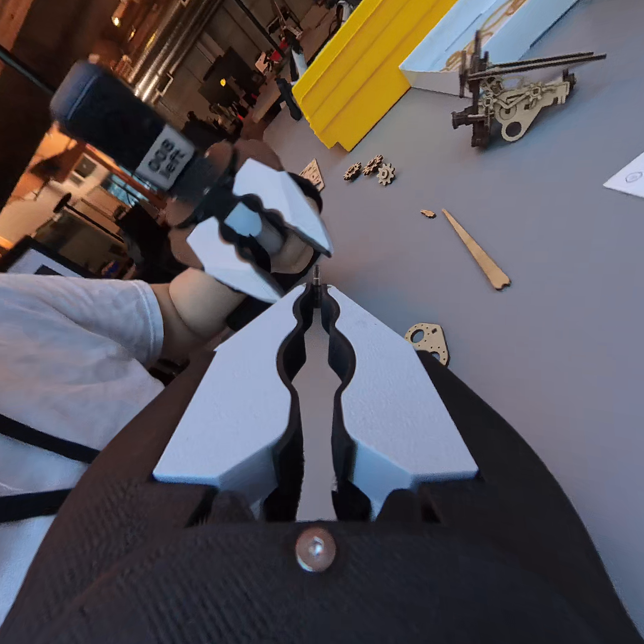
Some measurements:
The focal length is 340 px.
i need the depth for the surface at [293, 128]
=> 1.054 metres.
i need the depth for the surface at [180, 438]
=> 0.071 metres.
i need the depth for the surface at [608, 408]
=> 0.131 metres.
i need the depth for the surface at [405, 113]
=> 0.439 metres.
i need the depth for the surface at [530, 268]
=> 0.187 metres.
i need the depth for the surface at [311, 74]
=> 0.607 metres.
